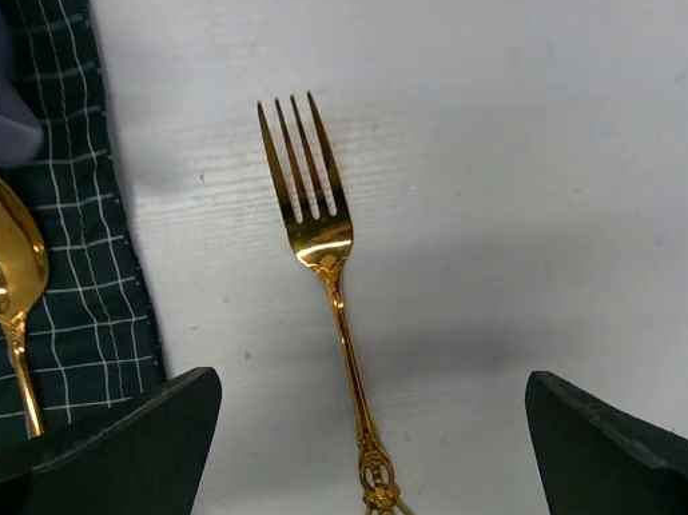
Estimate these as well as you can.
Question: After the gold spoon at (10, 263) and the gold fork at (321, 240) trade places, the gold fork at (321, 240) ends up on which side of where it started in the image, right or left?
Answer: Left.

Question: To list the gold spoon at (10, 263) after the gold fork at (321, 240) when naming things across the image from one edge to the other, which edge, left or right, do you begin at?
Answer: Right.

